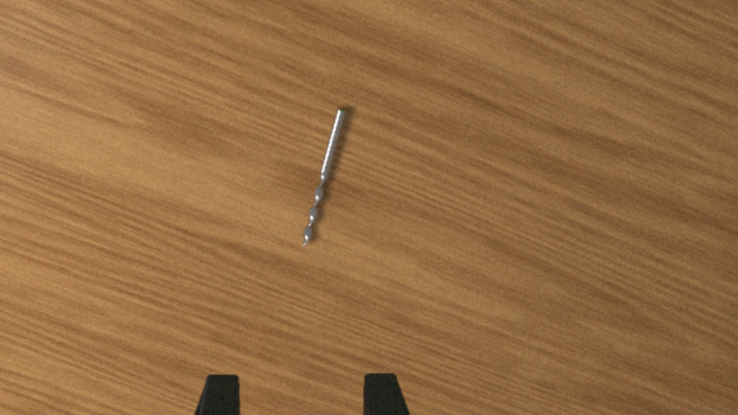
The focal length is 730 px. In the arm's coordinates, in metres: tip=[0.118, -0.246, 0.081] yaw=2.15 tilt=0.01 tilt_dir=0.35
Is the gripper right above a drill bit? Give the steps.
Drill bit: pixel (325, 170)
Spot straight below the gripper: (300, 175)
Offset right in the image ~ 0.008 m
Offset up in the image ~ 0.003 m
Image right, in the arm's axes = (cos(yaw), sin(yaw)) = (cos(2.15), sin(2.15)) = (-0.547, 0.837)
Image up, in the arm's axes = (-sin(yaw), cos(yaw)) = (-0.837, -0.547)
Move = offset right * image right + offset up * image up = 0.008 * (-0.547, 0.837) + 0.003 * (-0.837, -0.547) = (-0.007, 0.005) m
Target = tip + move = (0.118, -0.246) + (-0.007, 0.005) = (0.111, -0.241) m
Length of the move = sqrt((-0.007)**2 + 0.005**2) = 0.009 m
Lined up (within 0.02 m)? 0.009 < 0.02, so yes
